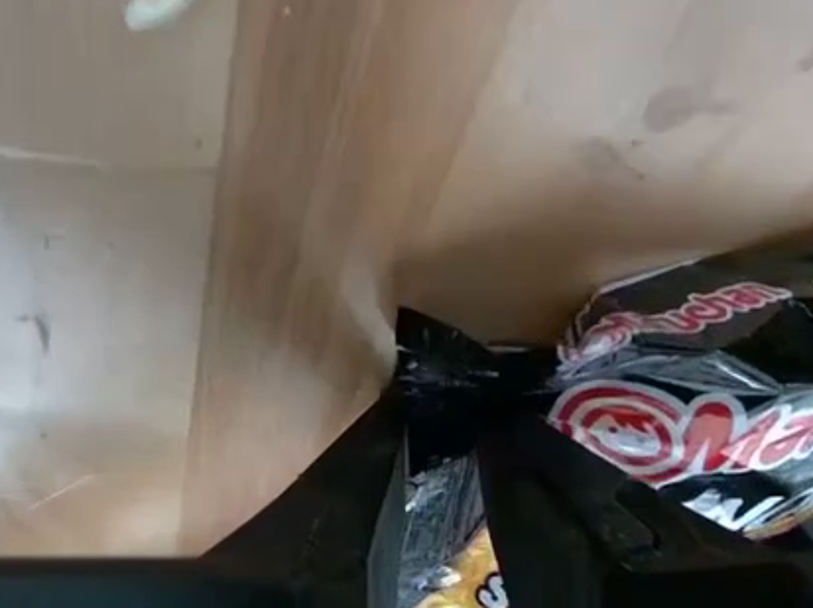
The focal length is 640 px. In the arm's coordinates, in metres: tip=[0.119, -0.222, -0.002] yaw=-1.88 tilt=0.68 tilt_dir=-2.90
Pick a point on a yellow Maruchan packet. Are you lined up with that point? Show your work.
Yellow Maruchan packet: pixel (473, 595)
Where the gripper would land, going straight down: (444, 434)
Gap right in the picture ≈ -0.003 m
Gap up in the picture ≈ -0.019 m
Picture right, in the arm's axes = (cos(yaw), sin(yaw)) = (cos(-1.88), sin(-1.88)) = (-0.304, -0.953)
Picture up, in the arm's axes = (-sin(yaw), cos(yaw)) = (0.953, -0.304)
Move = gap right * picture right + gap up * picture up = -0.003 * (-0.304, -0.953) + (-0.019) * (0.953, -0.304) = (-0.017, 0.009) m
Target = tip + move = (0.119, -0.222) + (-0.017, 0.009) = (0.102, -0.213) m
Length of the move = sqrt((-0.017)^2 + 0.009^2) = 0.019 m
Lined up (within 0.02 m)? 0.019 < 0.02, so yes
